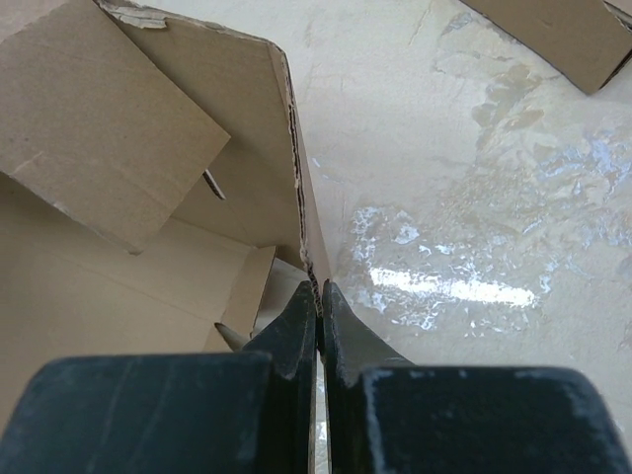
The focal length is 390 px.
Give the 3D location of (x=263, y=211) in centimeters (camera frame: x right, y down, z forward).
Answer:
(-3.3, -1.7, 21.0)

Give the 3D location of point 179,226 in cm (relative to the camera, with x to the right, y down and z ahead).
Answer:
(-10.7, -1.2, 28.8)

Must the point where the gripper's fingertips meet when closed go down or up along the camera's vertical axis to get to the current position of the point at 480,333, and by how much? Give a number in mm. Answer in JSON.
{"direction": "down", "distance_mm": 41}

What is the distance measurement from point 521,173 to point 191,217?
23.4 centimetres

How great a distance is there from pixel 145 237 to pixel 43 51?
0.06m

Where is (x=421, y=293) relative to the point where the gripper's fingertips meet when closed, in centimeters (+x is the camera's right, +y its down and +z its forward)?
(6.8, 1.7, 11.5)

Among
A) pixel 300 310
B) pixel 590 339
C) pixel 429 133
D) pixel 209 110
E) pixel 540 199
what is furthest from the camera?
pixel 429 133

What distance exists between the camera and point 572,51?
260 millimetres

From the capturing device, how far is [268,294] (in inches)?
11.05

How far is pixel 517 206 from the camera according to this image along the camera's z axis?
0.872 ft

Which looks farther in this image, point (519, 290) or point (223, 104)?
point (519, 290)

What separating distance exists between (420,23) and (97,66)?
0.900ft

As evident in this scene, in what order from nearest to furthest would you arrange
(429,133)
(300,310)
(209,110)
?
(300,310) < (209,110) < (429,133)

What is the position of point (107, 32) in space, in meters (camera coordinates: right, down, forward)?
(-0.063, -0.061, 0.111)

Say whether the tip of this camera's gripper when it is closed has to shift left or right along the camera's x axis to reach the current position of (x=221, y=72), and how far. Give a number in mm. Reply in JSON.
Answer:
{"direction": "left", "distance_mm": 29}

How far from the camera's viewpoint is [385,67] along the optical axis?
305 millimetres

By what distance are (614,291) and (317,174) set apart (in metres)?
0.21

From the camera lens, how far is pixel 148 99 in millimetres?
120

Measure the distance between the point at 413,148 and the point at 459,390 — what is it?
0.27 metres

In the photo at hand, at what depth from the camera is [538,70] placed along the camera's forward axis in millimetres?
283

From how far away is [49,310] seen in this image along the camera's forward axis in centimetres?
29.1

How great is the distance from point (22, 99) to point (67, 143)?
0.01 meters

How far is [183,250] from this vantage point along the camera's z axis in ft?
0.94

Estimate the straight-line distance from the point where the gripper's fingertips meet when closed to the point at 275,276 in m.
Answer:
0.14

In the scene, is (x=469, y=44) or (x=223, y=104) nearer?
(x=223, y=104)

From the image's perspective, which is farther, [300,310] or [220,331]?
[220,331]

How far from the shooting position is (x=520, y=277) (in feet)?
0.84
